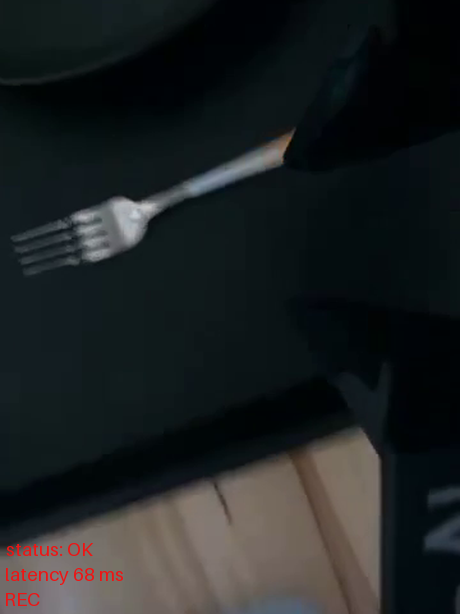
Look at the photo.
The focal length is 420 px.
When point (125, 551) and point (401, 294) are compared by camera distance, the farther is point (125, 551).
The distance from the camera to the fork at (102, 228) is 0.18 meters.
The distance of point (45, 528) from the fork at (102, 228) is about 0.13 meters.
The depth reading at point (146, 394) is 0.19 meters.
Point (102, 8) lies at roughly 0.17 meters from the camera.
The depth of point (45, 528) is 0.18 meters.
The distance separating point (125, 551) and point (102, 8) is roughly 0.24 meters.
